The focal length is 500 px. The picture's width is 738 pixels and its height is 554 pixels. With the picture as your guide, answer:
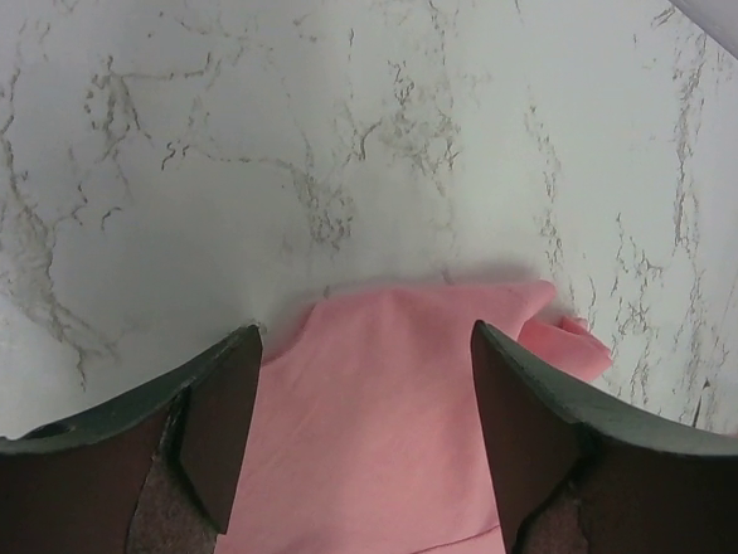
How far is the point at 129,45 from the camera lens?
0.12 m

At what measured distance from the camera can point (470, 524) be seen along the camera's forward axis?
8.75 inches

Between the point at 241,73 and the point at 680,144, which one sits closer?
the point at 241,73

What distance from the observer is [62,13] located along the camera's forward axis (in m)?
0.11

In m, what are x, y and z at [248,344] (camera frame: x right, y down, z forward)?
(-0.033, 0.019, 0.136)

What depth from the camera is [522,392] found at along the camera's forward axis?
0.333 feet

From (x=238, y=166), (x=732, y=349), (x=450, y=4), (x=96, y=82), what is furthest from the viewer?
(x=732, y=349)

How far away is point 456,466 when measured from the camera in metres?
0.21

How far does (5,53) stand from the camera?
4.34 inches

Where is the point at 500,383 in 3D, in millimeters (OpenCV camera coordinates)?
(31, 25, 118)

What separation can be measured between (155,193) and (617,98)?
0.19 metres

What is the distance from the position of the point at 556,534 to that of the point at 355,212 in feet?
0.35

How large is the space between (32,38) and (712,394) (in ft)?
1.25

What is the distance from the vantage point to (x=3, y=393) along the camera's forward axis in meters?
0.12

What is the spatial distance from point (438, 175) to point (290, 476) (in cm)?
11.7

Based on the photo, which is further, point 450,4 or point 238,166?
point 450,4

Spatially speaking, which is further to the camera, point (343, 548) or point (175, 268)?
point (343, 548)

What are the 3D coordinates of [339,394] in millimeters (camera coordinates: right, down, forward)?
(-10, 41, 173)

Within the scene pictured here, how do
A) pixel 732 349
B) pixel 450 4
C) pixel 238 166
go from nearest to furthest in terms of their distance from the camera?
pixel 238 166
pixel 450 4
pixel 732 349

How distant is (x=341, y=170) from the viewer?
0.514ft

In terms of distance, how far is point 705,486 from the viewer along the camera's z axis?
0.05 m

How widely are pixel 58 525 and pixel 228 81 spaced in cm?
11.3

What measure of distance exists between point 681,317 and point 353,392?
208mm
